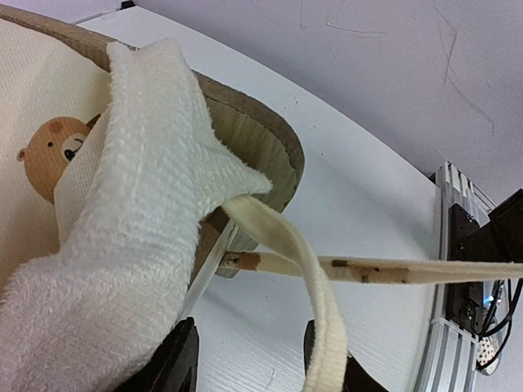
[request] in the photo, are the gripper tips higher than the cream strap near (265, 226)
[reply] No.
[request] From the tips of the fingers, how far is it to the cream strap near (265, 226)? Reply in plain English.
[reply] Right now, the cream strap near (265, 226) is 4.1 centimetres from the gripper tips.
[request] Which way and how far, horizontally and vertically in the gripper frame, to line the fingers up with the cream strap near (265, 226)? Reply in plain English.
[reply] In the end effector's frame, pointing the fingers straight at the cream strap near (265, 226) calls for a shift of 0.4 centimetres right and 3.8 centimetres up.
